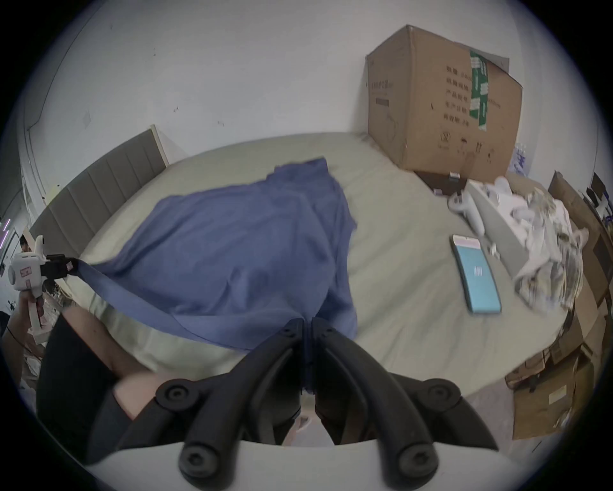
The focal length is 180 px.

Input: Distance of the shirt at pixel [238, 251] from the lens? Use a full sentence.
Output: In this image, the depth of the shirt at pixel [238, 251] is roughly 289mm.
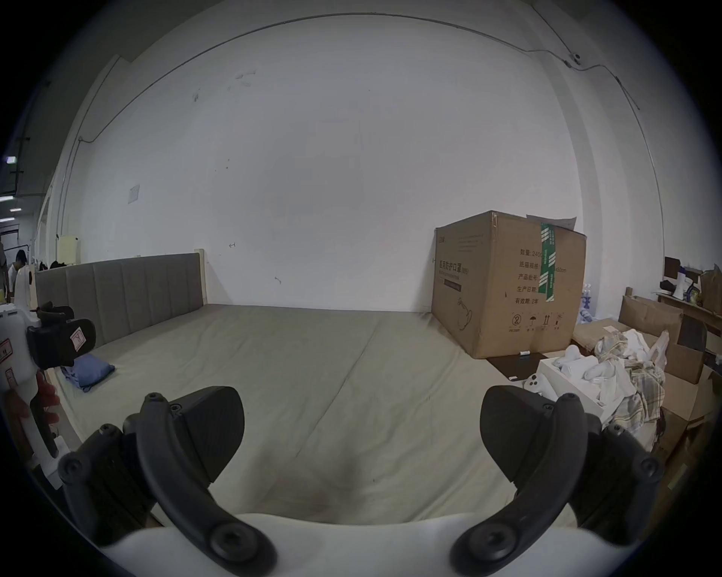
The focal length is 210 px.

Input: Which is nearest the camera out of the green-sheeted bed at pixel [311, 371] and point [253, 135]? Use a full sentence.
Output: The green-sheeted bed at pixel [311, 371] and point [253, 135] differ in depth, and the closer of them is the green-sheeted bed at pixel [311, 371].
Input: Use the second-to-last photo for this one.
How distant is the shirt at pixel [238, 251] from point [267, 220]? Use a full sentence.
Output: The segment joining point [267, 220] and the shirt at pixel [238, 251] has a length of 84mm.
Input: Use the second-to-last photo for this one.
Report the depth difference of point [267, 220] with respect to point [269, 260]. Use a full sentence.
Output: From the viewpoint, point [267, 220] is farther than point [269, 260] by approximately 59mm.
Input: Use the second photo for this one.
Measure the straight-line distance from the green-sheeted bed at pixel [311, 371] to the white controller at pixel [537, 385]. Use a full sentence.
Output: In the real scene, the green-sheeted bed at pixel [311, 371] and the white controller at pixel [537, 385] are separated by 630mm, point to point.
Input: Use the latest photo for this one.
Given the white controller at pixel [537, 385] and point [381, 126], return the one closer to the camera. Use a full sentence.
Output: Between the white controller at pixel [537, 385] and point [381, 126], the one closer to the camera is the white controller at pixel [537, 385].
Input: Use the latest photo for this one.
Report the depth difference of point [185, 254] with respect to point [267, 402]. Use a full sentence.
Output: Behind point [267, 402], at a greater camera distance, sits point [185, 254], by 617mm.
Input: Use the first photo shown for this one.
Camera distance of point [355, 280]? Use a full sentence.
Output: The z-distance from the camera to point [355, 280] is 255mm.
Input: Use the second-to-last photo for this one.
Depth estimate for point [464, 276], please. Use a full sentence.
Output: The estimated depth of point [464, 276] from the camera is 227mm.
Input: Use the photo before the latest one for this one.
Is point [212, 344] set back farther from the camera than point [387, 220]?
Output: no
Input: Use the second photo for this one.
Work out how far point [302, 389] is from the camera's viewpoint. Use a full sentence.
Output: The distance between the lens and point [302, 389] is 478mm.
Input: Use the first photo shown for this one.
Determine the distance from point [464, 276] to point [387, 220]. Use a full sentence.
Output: The distance separating point [464, 276] and point [387, 220] is roughly 186mm.
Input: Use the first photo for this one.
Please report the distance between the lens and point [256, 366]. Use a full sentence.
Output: Relative to the camera, point [256, 366] sits at a depth of 62mm.
